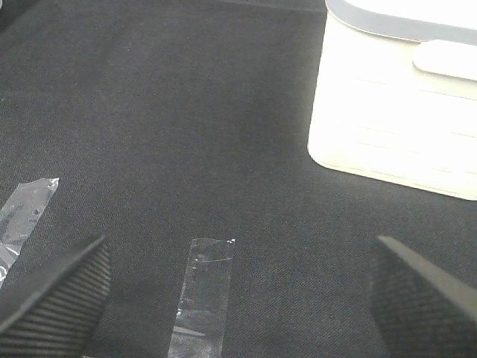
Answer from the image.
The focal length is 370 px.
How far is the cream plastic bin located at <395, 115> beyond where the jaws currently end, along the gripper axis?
The approach depth from the fingertips to the cream plastic bin located at <395, 115> is about 205 mm.
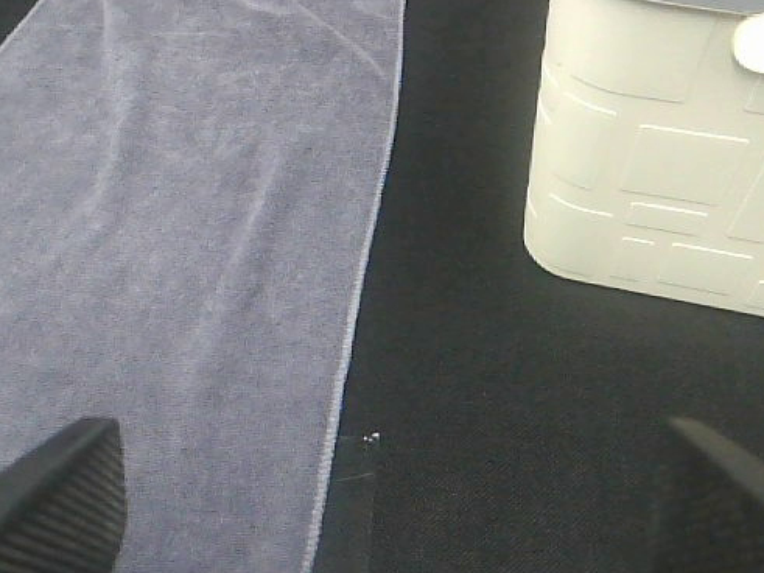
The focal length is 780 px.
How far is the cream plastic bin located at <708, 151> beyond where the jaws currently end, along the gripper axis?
The approach depth from the fingertips to the cream plastic bin located at <708, 151> is about 202 mm.
